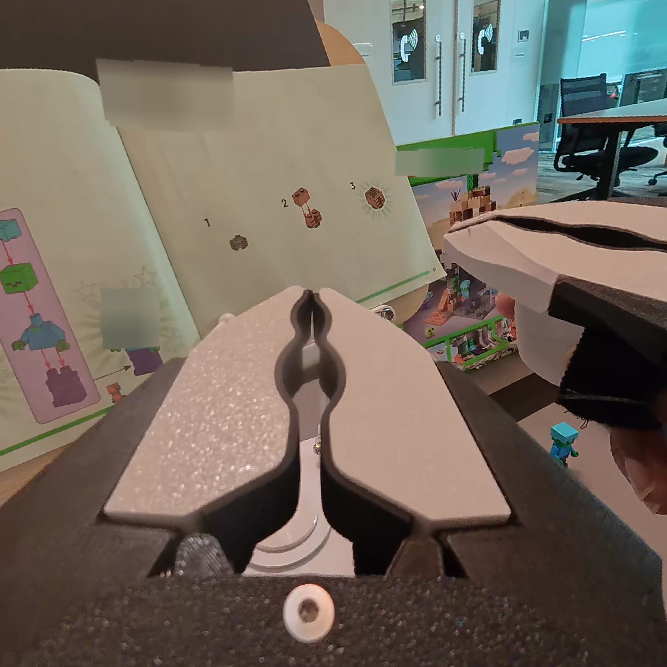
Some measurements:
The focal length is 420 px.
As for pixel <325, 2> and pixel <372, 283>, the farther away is pixel <325, 2>.
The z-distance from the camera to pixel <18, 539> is 5.8 cm.
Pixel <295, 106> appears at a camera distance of 28.6 cm.
